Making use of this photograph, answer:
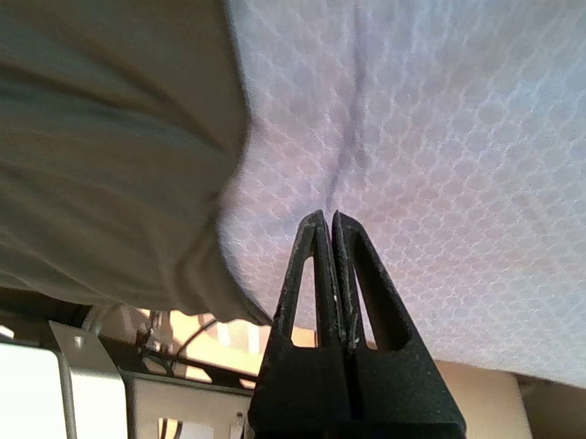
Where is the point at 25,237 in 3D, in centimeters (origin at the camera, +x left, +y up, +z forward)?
(11.5, -0.8, 16.9)

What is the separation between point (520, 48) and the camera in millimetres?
108

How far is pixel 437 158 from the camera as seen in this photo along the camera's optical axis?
136mm

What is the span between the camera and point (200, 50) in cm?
12.1

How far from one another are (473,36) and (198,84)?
0.273 feet

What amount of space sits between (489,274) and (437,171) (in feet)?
0.209

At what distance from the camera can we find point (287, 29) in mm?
115

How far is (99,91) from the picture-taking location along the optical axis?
0.415 ft

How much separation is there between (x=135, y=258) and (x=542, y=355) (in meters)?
0.215

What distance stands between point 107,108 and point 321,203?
8.4 centimetres

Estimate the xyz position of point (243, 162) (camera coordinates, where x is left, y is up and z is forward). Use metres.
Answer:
(0.019, 0.021, 0.149)

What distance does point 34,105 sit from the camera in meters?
0.127

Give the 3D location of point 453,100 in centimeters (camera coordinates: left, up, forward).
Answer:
(-5.0, 3.7, 12.1)

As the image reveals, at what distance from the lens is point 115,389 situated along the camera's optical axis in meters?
0.360

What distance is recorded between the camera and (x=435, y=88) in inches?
4.67

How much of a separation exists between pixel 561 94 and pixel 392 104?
50mm

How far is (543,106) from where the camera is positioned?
0.389 feet

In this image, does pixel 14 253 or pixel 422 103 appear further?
pixel 14 253

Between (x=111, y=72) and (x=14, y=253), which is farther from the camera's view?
(x=14, y=253)

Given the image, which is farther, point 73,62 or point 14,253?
point 14,253

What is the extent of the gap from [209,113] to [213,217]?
0.161ft
